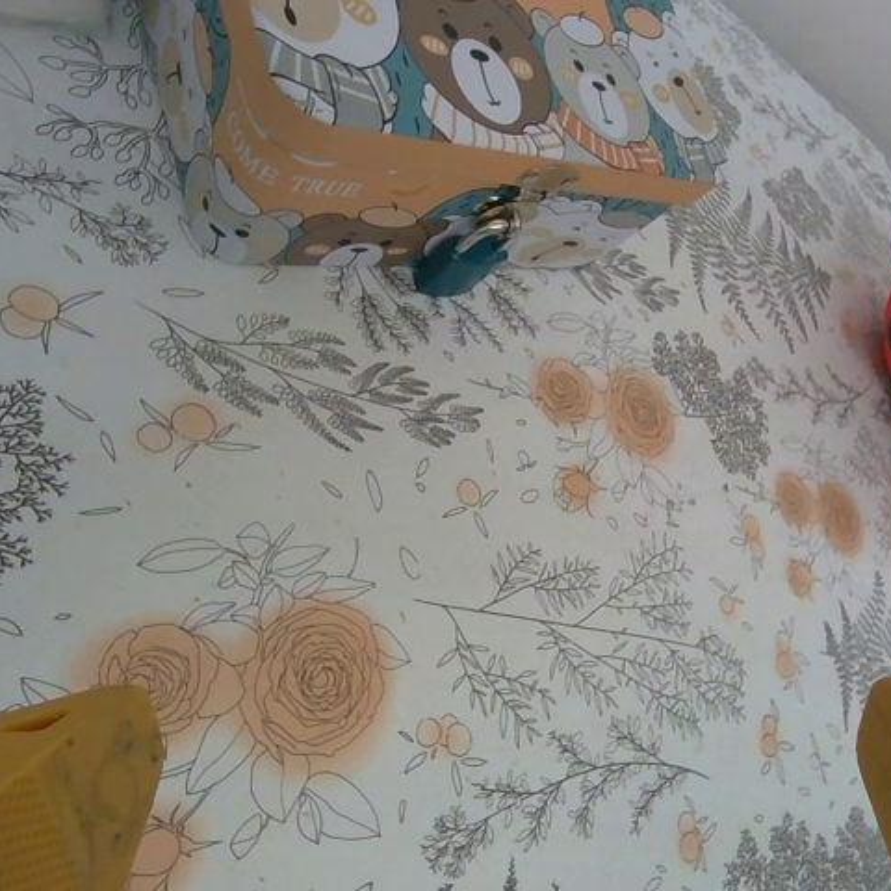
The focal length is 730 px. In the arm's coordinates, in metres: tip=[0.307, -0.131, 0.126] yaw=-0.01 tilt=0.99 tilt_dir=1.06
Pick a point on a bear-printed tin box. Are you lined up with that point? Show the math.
Bear-printed tin box: at (427, 95)
Spot straight below the gripper: (231, 728)
Error right in the picture ≈ 0.008 m
Error up in the picture ≈ 0.147 m
Picture right, in the arm's axes = (cos(yaw), sin(yaw)) = (cos(-0.01), sin(-0.01)) = (1.000, -0.010)
Picture up, in the arm's axes = (-sin(yaw), cos(yaw)) = (0.010, 1.000)
Move = error right × picture right + error up × picture up = 0.008 × (1.000, -0.010) + 0.147 × (0.010, 1.000) = (0.009, 0.147) m
Goal = tip + move = (0.307, -0.131) + (0.009, 0.147) = (0.316, 0.016) m
Distance to move = √(0.009² + 0.147²) = 0.147 m
Lined up (within 0.02 m)? 0.147 ≥ 0.02, so no
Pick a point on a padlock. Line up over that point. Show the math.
Padlock: at (464, 255)
Spot straight below the gripper: (231, 728)
Error right in the picture ≈ 0.051 m
Error up in the picture ≈ 0.147 m
Picture right, in the arm's axes = (cos(yaw), sin(yaw)) = (cos(-0.01), sin(-0.01)) = (1.000, -0.010)
Picture up, in the arm's axes = (-sin(yaw), cos(yaw)) = (0.010, 1.000)
Move = error right × picture right + error up × picture up = 0.051 × (1.000, -0.010) + 0.147 × (0.010, 1.000) = (0.052, 0.146) m
Goal = tip + move = (0.307, -0.131) + (0.052, 0.146) = (0.359, 0.015) m
Distance to move = √(0.052² + 0.146²) = 0.155 m
Already lined up (within 0.02 m)? 0.155 ≥ 0.02, so no
